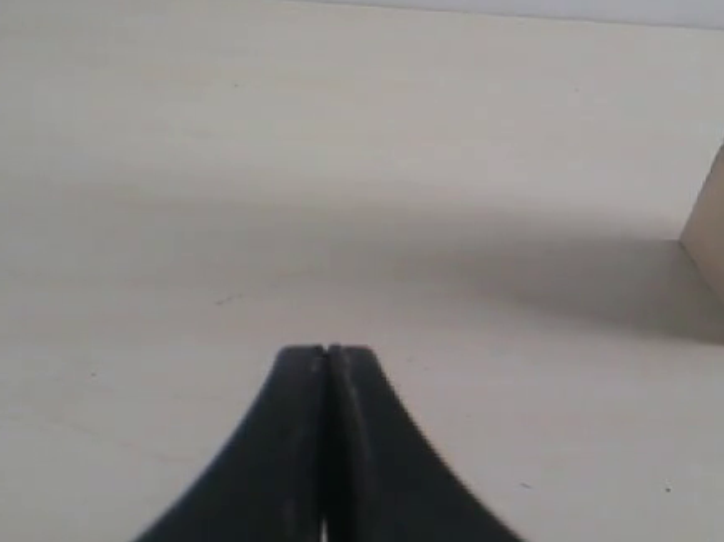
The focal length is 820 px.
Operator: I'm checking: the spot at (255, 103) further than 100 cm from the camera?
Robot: no
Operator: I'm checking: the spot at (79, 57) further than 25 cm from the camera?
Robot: yes
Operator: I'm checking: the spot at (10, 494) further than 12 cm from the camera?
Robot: yes
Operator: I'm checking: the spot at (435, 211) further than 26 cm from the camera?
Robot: yes
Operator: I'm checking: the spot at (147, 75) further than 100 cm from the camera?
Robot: no
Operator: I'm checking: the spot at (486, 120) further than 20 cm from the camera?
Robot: yes
